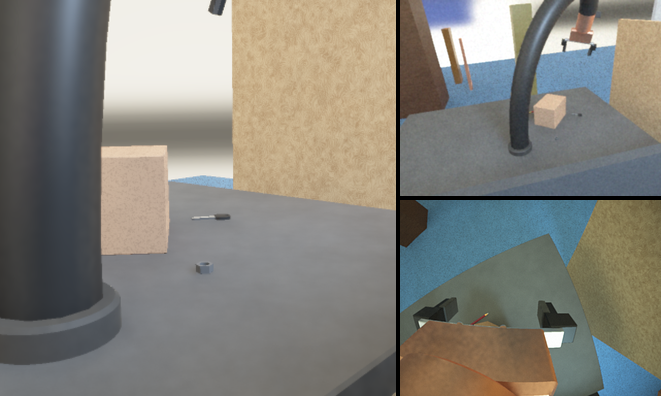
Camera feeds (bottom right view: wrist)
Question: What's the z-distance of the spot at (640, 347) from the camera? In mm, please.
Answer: 364 millimetres

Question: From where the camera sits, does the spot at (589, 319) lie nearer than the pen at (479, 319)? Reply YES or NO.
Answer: NO

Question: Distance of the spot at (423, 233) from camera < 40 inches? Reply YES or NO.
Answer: NO

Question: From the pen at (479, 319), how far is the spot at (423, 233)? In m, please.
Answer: 2.115 metres

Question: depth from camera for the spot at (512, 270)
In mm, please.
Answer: 436 millimetres

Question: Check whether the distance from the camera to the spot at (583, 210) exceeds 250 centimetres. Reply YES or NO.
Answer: NO

